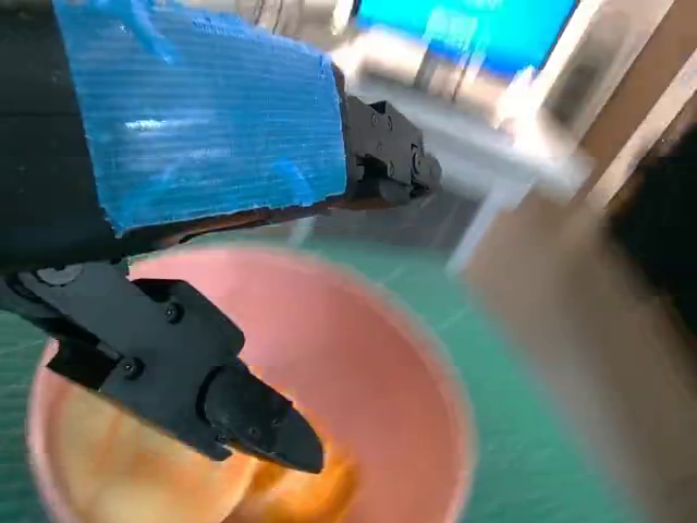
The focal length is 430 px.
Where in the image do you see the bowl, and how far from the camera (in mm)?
(381, 372), 260 mm

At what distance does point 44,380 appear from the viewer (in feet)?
0.51

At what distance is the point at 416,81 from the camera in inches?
40.88

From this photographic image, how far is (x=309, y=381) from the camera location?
28.6cm

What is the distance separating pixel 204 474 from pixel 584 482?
0.29m

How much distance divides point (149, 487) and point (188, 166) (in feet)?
0.50

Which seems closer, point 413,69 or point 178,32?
point 178,32

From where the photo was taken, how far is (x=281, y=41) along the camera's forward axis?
0.07m

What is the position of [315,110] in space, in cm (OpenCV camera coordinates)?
(-0.6, -2.8, 7.7)

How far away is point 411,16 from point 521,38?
28.2 centimetres

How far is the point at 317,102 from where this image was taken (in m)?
0.08

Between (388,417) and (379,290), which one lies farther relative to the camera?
(379,290)

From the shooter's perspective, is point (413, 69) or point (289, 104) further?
point (413, 69)

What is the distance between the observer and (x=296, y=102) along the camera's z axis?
0.242 ft

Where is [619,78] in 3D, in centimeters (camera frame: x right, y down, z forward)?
(209.8, -142.9, 326.0)

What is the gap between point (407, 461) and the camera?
21.4 cm

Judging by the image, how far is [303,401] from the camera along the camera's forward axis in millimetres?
282

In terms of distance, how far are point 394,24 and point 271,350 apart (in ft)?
3.29
